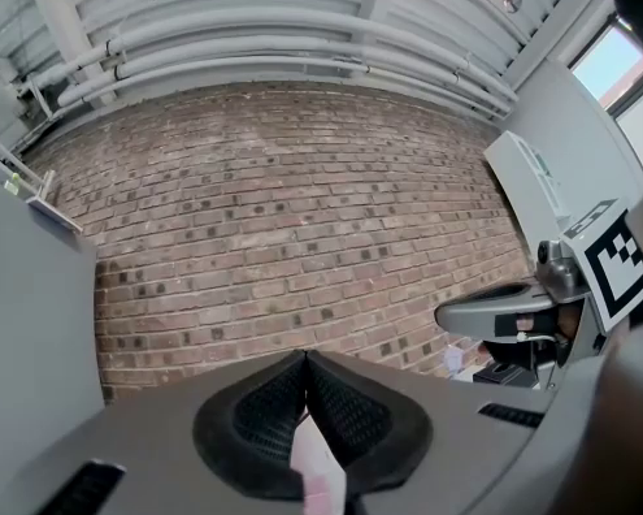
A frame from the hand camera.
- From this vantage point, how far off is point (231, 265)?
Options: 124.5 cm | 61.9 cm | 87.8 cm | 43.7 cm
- 61.9 cm
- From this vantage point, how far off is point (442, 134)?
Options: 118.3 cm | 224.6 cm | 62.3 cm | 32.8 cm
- 118.3 cm
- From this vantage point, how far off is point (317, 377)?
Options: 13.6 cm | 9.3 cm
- 9.3 cm
